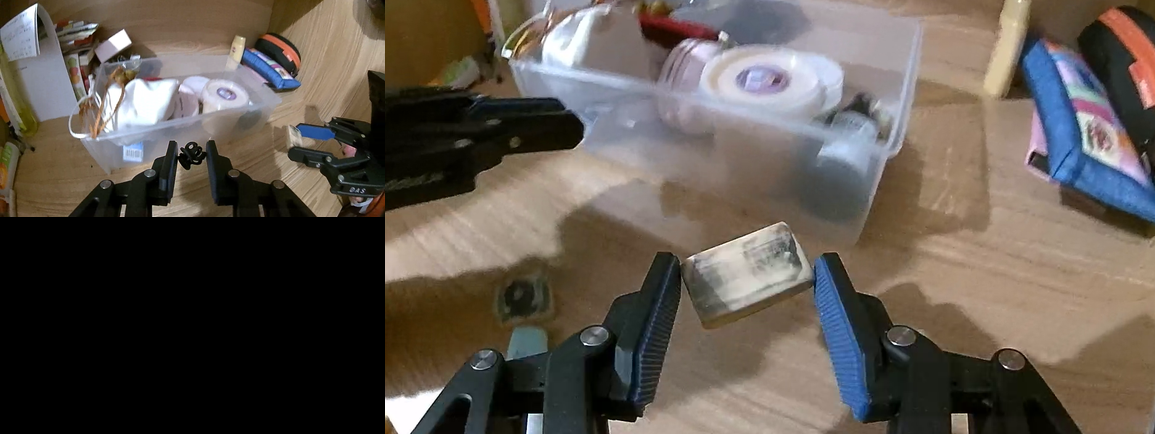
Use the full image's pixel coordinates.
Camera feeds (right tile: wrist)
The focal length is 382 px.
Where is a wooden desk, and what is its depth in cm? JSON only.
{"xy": [965, 303], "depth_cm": 16.5}
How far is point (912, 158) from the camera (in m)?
0.249
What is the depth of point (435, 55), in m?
0.373
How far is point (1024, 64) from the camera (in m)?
0.268
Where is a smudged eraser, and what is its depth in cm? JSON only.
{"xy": [747, 282], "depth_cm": 11.6}
